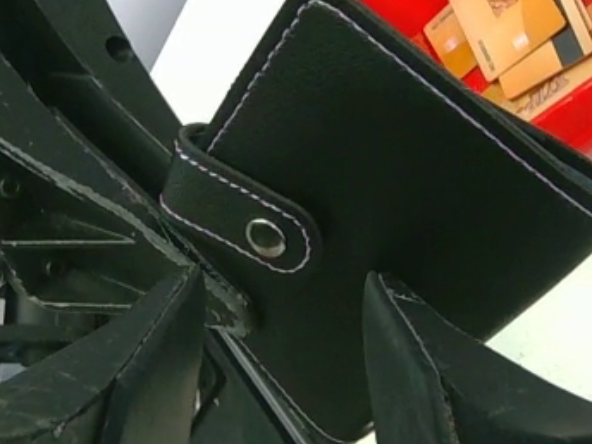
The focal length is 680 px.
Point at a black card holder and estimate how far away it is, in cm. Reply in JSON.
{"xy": [346, 159], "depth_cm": 13.1}
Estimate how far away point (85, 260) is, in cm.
19.8
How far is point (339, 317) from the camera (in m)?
0.154
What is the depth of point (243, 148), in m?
0.140
